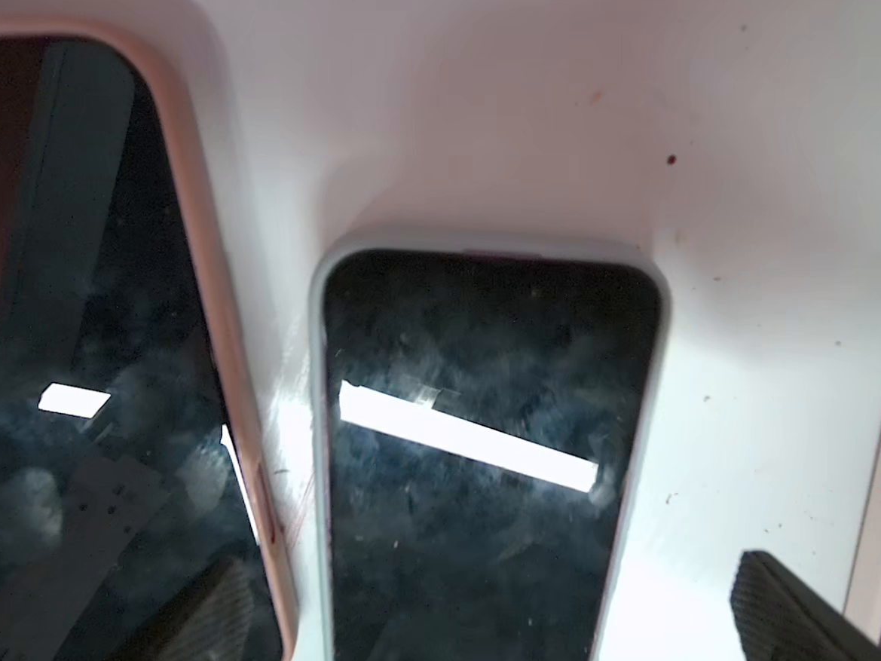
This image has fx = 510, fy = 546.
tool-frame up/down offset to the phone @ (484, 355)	2.3 cm up
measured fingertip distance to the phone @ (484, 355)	4.2 cm
